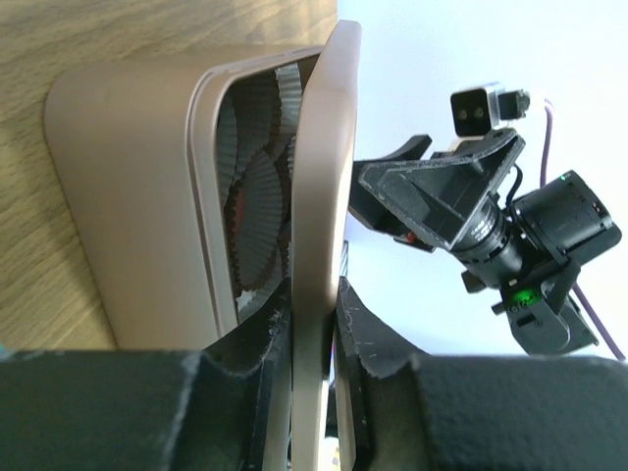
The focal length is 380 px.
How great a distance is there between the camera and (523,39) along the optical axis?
475 millimetres

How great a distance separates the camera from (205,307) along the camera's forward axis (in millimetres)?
142

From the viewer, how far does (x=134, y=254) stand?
136 mm

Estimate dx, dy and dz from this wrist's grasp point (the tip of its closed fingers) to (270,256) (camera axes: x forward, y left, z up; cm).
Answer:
(12.1, 3.1, 0.5)

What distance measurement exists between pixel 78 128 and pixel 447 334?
2.657 ft

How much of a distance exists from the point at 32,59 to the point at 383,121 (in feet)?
1.675

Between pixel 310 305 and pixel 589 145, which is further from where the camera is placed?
pixel 589 145

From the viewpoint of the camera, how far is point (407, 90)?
542 millimetres

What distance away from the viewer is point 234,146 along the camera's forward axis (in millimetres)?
195

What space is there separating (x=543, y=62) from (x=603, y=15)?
0.070m

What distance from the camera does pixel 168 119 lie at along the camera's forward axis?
0.364 feet

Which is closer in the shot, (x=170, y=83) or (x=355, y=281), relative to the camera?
(x=170, y=83)

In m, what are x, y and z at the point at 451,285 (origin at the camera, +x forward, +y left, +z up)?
(0.738, -0.259, -0.090)

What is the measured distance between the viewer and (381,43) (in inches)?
20.25

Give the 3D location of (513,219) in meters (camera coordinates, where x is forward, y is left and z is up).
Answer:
(0.333, -0.171, 0.017)

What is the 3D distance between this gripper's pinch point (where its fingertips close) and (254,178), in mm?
119

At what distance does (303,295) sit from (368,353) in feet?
0.109

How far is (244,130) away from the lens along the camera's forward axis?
0.218 metres

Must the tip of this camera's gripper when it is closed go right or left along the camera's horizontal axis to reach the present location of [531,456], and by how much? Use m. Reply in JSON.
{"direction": "right", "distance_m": 0.018}

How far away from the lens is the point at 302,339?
0.111 m

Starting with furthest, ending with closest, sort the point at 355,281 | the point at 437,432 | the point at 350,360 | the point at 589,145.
the point at 355,281, the point at 589,145, the point at 350,360, the point at 437,432

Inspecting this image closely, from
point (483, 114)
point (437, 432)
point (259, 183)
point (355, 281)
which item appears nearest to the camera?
point (437, 432)

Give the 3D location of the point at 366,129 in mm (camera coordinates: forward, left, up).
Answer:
(585, -75, 167)

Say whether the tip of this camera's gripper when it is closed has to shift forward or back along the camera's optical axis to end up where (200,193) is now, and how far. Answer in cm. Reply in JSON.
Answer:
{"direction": "back", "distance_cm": 3.0}

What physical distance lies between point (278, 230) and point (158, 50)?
0.138 meters

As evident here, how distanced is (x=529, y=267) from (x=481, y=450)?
36.5 centimetres

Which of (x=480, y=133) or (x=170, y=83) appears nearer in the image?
(x=170, y=83)
